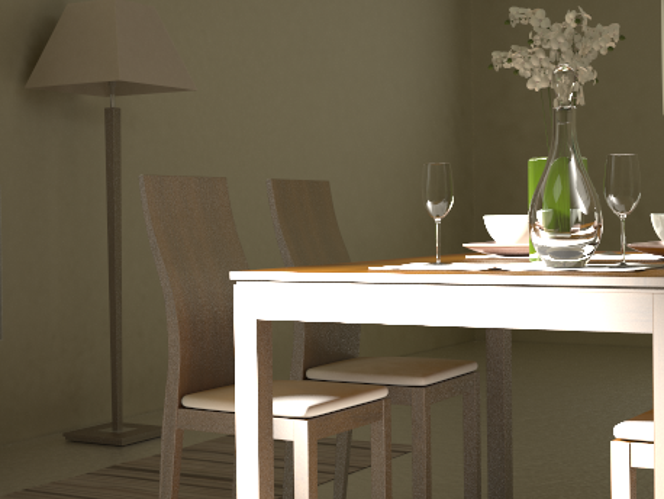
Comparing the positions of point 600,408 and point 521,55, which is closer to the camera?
point 521,55

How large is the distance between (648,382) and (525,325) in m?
4.56

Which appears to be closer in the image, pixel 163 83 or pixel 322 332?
pixel 322 332

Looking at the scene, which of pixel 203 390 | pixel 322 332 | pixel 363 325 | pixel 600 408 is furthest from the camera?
pixel 363 325

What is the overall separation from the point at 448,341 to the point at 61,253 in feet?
12.6

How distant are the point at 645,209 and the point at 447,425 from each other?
11.5ft

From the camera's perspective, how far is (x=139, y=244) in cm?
595

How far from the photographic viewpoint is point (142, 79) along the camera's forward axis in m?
5.09

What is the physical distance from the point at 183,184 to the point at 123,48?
6.13 feet

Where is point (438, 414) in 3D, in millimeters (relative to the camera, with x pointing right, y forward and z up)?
(484, 5835, -746)

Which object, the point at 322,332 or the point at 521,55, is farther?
the point at 322,332

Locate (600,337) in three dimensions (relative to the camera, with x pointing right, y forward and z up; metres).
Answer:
(1.82, 8.66, -0.59)

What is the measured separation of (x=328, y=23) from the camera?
7387 millimetres

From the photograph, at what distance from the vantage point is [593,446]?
4.99 metres

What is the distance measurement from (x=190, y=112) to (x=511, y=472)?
2.93m

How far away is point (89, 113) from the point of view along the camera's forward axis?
5.64 metres

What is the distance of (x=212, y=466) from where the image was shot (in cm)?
469

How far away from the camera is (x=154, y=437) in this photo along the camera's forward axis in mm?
5309

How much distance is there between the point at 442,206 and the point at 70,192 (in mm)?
2972

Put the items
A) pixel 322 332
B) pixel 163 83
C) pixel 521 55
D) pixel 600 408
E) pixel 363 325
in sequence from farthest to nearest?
pixel 363 325
pixel 600 408
pixel 163 83
pixel 322 332
pixel 521 55

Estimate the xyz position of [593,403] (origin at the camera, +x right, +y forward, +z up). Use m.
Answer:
(1.24, 6.07, -0.73)

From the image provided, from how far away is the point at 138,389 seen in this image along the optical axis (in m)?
5.94

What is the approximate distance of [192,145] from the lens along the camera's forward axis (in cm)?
628
